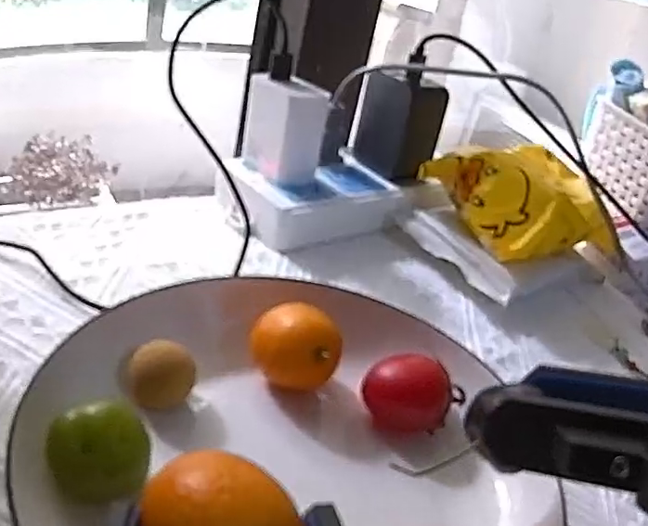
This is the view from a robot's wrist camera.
[request] I'd like to know the distance between the spot at pixel column 472, row 384 and the spot at pixel column 236, row 365. Report lengths in centimetres.
[reply] 9.4 cm.
[request] Locate a green apple and estimate the distance from the camera (centimetres).
[reply] column 97, row 451, 14.2 cm
[request] Is the spot at pixel column 4, row 40 located more distant from the camera compared to the small brown fruit?
[reply] Yes.
[request] Tell me the distance from the camera to the red tomato. Report lengths in centimetres.
[reply] 19.9 cm.
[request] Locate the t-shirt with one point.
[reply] This photo doesn't show any t-shirt.
